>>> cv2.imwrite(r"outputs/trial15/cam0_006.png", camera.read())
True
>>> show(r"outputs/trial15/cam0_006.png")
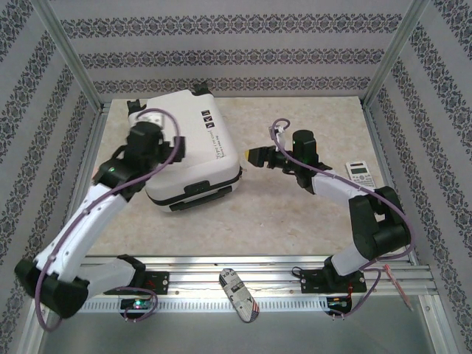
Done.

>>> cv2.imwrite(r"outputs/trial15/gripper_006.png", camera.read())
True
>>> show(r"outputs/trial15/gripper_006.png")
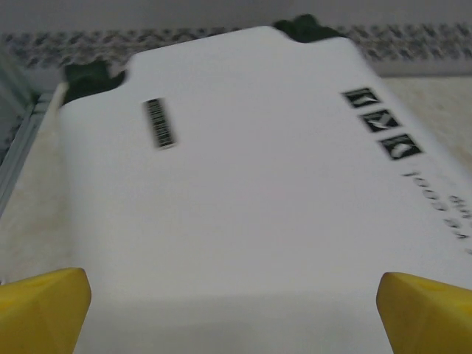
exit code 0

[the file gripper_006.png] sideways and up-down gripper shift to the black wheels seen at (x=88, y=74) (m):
0.147 to the left, 0.040 up
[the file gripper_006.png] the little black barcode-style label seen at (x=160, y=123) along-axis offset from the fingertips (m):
0.163
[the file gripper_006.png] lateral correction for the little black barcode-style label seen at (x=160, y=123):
left
